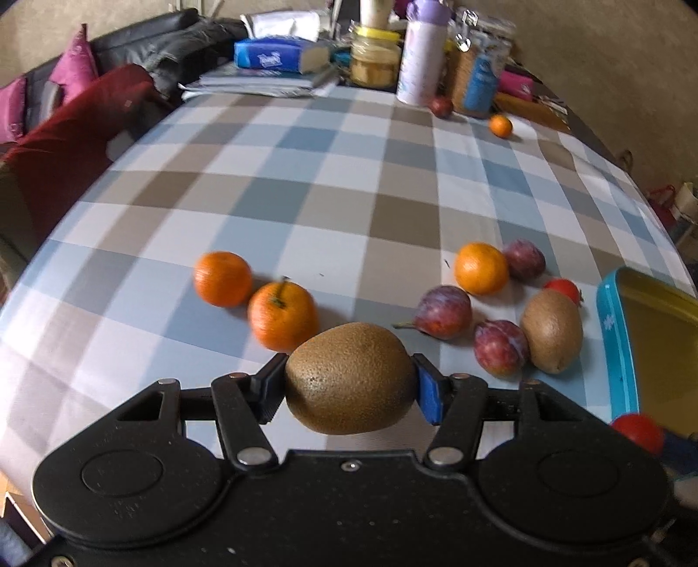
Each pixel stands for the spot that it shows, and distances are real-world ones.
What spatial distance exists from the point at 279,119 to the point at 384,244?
27.7cm

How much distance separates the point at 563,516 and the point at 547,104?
968mm

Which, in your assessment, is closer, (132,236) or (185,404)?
(185,404)

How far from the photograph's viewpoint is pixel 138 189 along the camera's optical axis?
301 millimetres

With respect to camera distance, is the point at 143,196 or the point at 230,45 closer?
the point at 143,196

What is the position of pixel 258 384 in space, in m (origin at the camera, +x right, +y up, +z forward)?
(-0.032, -0.034, 0.106)

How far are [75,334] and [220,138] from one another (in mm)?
299

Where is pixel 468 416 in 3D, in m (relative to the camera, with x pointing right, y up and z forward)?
(0.030, -0.034, 0.075)

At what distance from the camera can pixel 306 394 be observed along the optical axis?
0.121 metres

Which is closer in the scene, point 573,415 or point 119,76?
point 573,415

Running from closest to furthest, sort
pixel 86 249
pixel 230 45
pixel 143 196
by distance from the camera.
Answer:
pixel 86 249 < pixel 143 196 < pixel 230 45

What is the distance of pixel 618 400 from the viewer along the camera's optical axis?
177 millimetres

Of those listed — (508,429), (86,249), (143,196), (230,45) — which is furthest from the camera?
(230,45)

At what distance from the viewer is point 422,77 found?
0.443 metres

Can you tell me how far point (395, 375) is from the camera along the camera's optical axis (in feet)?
0.406

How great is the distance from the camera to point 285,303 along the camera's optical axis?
19.0cm

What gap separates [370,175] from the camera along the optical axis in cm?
33.5

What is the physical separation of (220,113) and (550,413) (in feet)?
1.740

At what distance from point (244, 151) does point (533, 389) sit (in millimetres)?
376

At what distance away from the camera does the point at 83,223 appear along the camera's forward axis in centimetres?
26.5

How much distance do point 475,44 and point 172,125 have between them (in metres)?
0.485

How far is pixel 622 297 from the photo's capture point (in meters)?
0.255

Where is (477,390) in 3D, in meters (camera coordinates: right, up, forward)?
(0.038, -0.032, 0.090)
